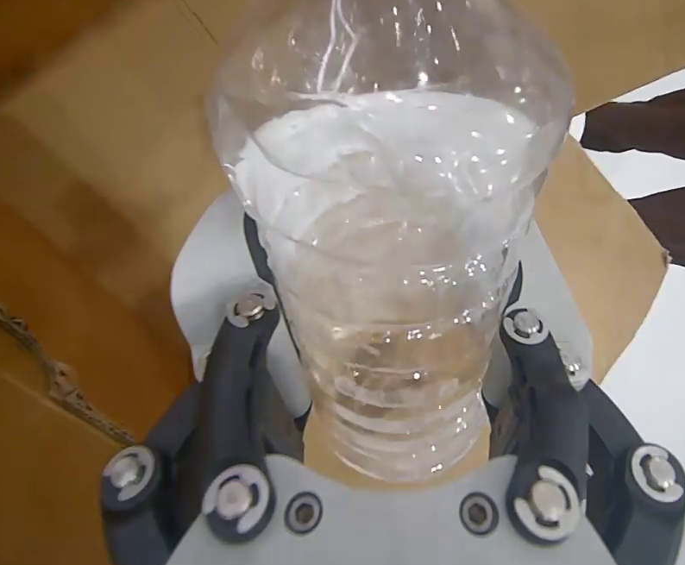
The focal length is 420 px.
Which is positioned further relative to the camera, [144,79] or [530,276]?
[144,79]

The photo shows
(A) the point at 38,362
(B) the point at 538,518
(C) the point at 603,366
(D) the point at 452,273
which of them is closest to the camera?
(B) the point at 538,518

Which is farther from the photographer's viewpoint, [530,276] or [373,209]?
[530,276]

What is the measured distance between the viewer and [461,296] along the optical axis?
0.086 metres

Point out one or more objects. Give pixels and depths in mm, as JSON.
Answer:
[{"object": "bottle", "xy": [385, 48], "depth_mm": 60}]

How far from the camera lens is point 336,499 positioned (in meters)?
0.063

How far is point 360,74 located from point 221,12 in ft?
0.997

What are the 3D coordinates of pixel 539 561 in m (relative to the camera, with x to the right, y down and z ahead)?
(0.025, 0.036, 0.054)

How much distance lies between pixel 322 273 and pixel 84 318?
0.765ft

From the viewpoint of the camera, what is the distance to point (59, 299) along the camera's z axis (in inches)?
9.97

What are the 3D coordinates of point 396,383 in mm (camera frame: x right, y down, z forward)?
(13, 24, 101)

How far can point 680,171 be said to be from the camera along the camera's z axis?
1.411 m

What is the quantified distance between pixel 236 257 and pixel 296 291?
0.087 ft

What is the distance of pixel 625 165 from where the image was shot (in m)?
1.371

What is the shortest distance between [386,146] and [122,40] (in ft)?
0.994

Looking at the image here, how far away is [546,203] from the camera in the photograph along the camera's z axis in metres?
0.240

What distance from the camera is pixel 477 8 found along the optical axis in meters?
0.060

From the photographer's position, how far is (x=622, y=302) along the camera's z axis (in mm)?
244
